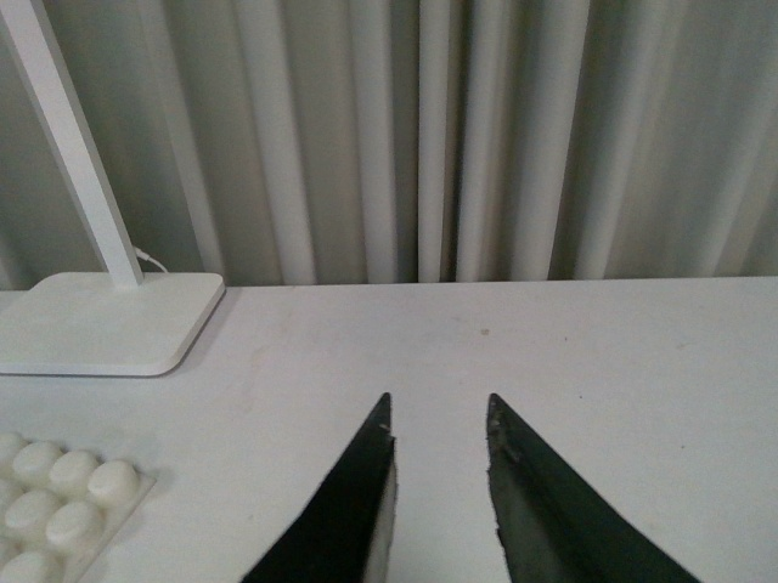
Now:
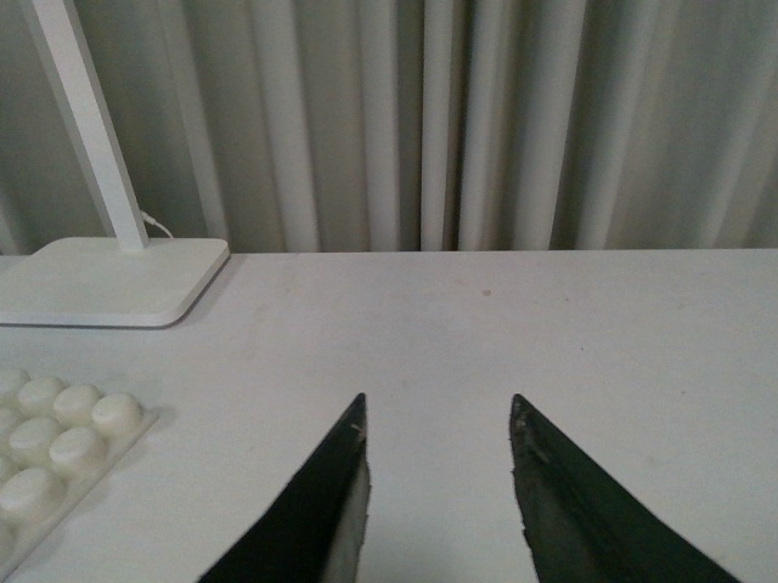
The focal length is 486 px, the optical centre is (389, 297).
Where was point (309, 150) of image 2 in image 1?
[304, 183]
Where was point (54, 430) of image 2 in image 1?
[50, 505]
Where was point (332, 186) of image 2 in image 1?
[328, 217]
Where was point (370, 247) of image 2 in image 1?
[367, 279]
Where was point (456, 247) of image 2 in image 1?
[454, 279]
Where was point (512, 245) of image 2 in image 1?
[510, 277]
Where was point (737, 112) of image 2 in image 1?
[737, 144]
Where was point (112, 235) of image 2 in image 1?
[105, 270]
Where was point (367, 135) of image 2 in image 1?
[363, 168]
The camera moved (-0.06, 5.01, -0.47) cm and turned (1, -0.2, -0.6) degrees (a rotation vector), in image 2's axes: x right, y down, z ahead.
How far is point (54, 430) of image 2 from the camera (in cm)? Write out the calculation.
Same point in image 1: (50, 505)
Lens distortion: small
Without the rotation = (50, 505) rotated by (-1, 0.2, 0.6) degrees = (48, 511)
Shift in y = 511 - 430 = 81 px
Pixels from centre = 511 - 297 = 214 px
Depth = (focal length * move down - pixels from centre * move ahead) / shift = (486 * 5.01 - 214 * (-0.47)) / 81 = (2434.86 - (-100.58)) / 81 = 2535.44 / 81 = 31.3 cm
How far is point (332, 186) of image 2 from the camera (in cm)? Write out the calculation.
Same point in image 1: (328, 217)
Lens distortion: small
Without the rotation = (328, 217) rotated by (-1, 0.2, 0.6) degrees = (331, 225)
Shift in y = 225 - 186 = 39 px
Pixels from centre = 225 - 297 = -72 px
Depth = (focal length * move down - pixels from centre * move ahead) / shift = (486 * 5.01 - (-72) * (-0.47)) / 39 = (2434.86 - 33.84) / 39 = 2401.02 / 39 = 61.6 cm
